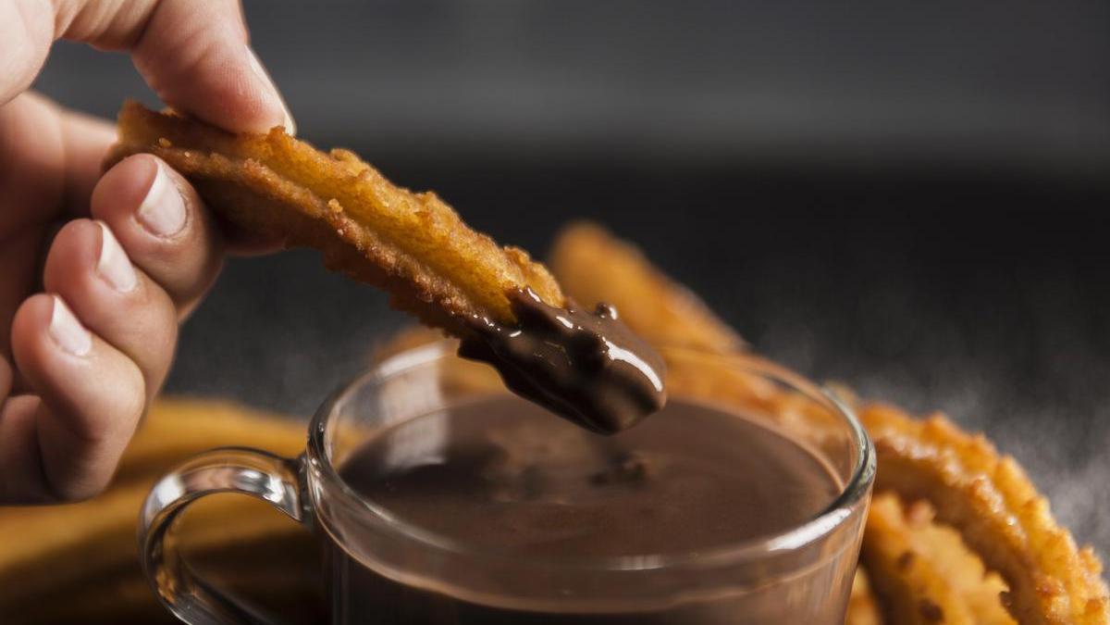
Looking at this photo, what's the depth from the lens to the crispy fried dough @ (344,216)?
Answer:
31.4 cm.
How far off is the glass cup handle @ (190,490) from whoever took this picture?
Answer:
32.3 cm.
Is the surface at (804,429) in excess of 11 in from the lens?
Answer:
Yes.
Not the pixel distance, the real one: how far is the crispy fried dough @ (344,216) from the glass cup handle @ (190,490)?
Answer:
5.1 cm.
